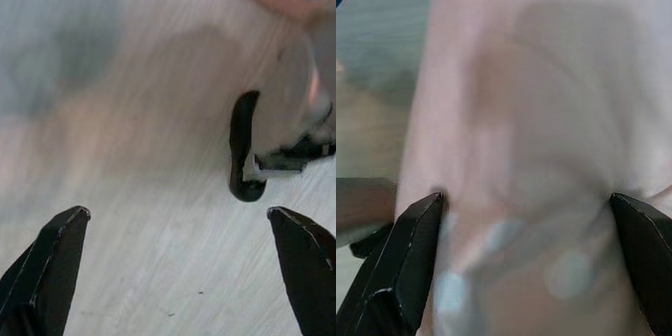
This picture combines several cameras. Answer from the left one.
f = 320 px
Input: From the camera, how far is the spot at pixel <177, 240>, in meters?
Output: 0.608 m
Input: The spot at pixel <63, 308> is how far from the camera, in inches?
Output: 3.3 in
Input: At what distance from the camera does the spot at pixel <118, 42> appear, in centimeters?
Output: 50.8 cm
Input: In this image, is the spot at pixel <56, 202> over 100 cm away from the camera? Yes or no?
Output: No
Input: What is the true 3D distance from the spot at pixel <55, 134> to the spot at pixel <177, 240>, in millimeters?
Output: 302 mm
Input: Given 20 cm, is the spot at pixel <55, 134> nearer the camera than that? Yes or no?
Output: No
